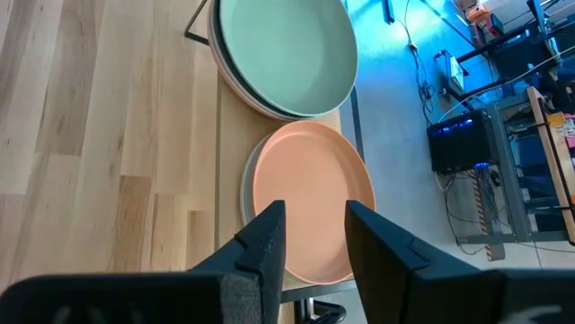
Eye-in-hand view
farthest of the point at (x=455, y=87) and the point at (x=442, y=234): point at (x=455, y=87)
how much farther the point at (x=401, y=95) is than the point at (x=172, y=86) (feet): 7
depth reading for the point at (x=427, y=163) (feet): 8
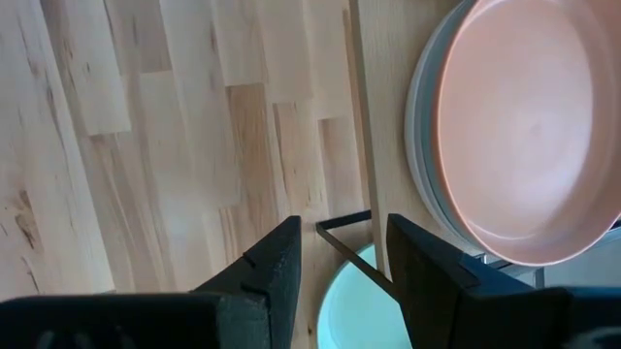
farthest of the point at (x=349, y=47) and the point at (x=489, y=79): point at (x=349, y=47)
